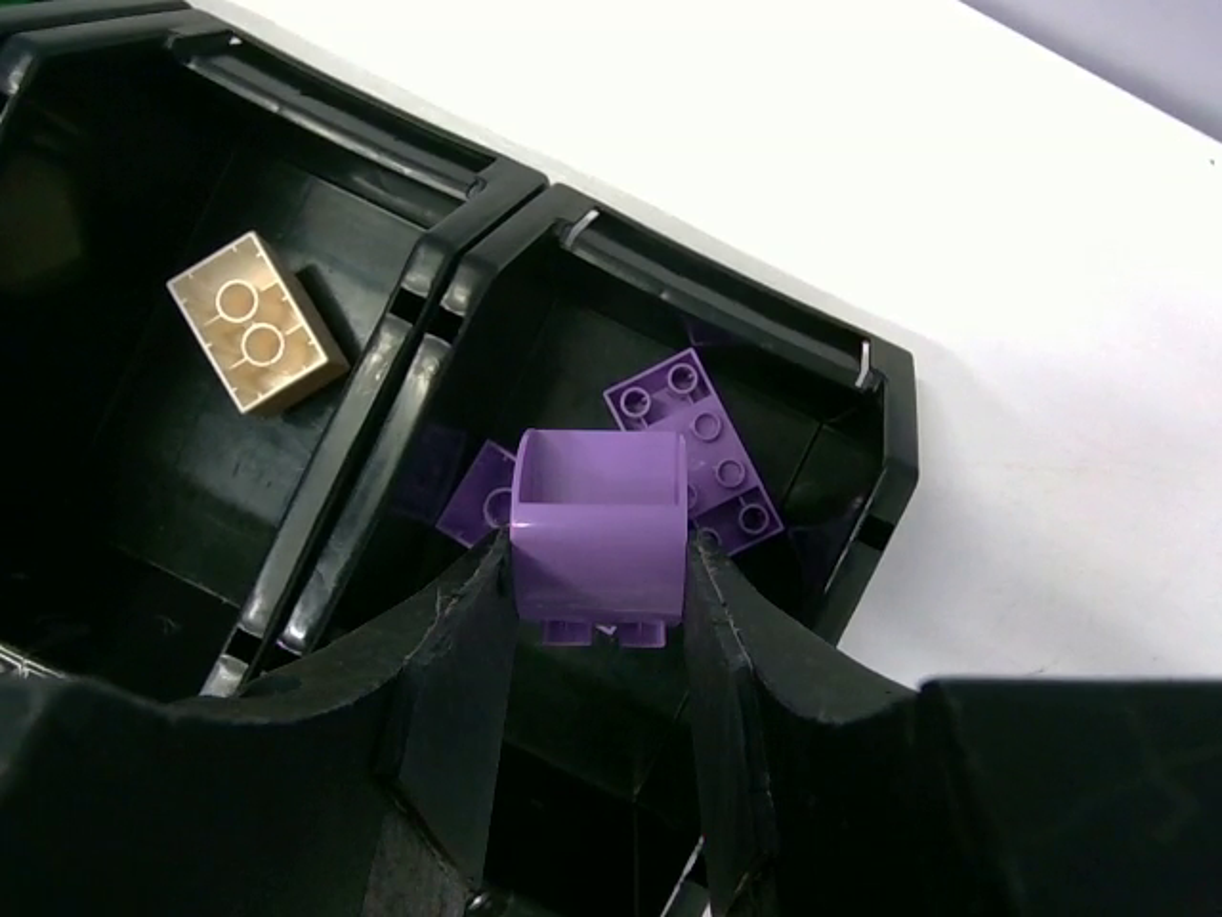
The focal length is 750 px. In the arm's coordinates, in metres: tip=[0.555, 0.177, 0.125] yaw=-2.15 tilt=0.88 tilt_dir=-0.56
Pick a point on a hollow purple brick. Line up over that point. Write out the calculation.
Hollow purple brick: at (602, 526)
Going straight down, the gripper lands at: (598, 547)
Error right in the picture ≈ 0.002 m
Error up in the picture ≈ 0.006 m
Picture right, in the arm's axes = (cos(yaw), sin(yaw)) = (cos(-2.15), sin(-2.15)) = (-0.547, -0.837)
Picture up, in the arm's axes = (-sin(yaw), cos(yaw)) = (0.837, -0.547)
Move = error right × picture right + error up × picture up = 0.002 × (-0.547, -0.837) + 0.006 × (0.837, -0.547) = (0.004, -0.005) m
Goal = tip + move = (0.555, 0.177) + (0.004, -0.005) = (0.559, 0.172) m
Length of the move = √(0.004² + (-0.005)²) = 0.006 m
Lined up before moving (within 0.02 m)? 0.006 < 0.02, so yes
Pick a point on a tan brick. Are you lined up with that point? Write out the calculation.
Tan brick: at (254, 325)
Going straight down, the gripper lands at: (598, 547)
Error right in the picture ≈ -0.111 m
Error up in the picture ≈ 0.058 m
Picture right, in the arm's axes = (cos(yaw), sin(yaw)) = (cos(-2.15), sin(-2.15)) = (-0.547, -0.837)
Picture up, in the arm's axes = (-sin(yaw), cos(yaw)) = (0.837, -0.547)
Move = error right × picture right + error up × picture up = -0.111 × (-0.547, -0.837) + 0.058 × (0.837, -0.547) = (0.109, 0.061) m
Goal = tip + move = (0.555, 0.177) + (0.109, 0.061) = (0.664, 0.238) m
Length of the move = √(0.109² + 0.061²) = 0.125 m
Lined up (within 0.02 m)? 0.125 ≥ 0.02, so no
